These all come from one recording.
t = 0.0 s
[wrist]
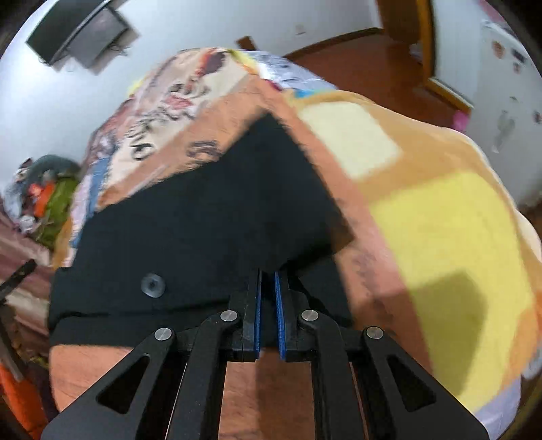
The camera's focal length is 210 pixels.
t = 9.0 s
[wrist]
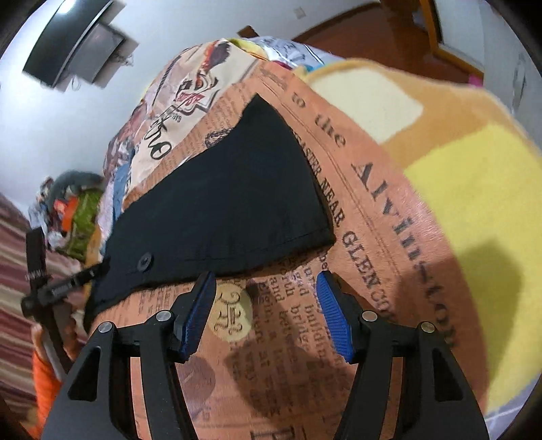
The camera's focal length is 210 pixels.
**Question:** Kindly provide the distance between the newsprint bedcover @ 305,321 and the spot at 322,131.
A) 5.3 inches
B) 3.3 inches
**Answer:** A

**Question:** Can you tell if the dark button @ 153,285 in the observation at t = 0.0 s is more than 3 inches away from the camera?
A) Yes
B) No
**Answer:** A

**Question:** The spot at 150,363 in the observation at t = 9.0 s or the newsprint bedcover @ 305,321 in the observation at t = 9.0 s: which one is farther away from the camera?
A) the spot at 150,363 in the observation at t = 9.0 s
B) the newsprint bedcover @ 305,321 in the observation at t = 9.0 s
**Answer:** B

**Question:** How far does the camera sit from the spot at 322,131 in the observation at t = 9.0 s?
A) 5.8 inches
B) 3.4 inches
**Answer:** A

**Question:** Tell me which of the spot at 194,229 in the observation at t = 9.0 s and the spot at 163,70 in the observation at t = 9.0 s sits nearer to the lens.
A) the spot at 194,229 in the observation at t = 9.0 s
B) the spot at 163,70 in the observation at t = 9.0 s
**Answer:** A

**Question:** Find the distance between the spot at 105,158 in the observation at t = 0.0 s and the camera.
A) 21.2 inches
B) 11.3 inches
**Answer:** A

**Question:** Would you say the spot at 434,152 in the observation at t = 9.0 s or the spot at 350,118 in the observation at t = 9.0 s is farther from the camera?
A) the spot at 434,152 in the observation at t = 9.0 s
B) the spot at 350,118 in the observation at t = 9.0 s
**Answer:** B

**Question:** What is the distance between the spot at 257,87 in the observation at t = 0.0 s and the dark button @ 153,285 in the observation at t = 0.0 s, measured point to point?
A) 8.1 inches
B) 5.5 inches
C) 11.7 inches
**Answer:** C

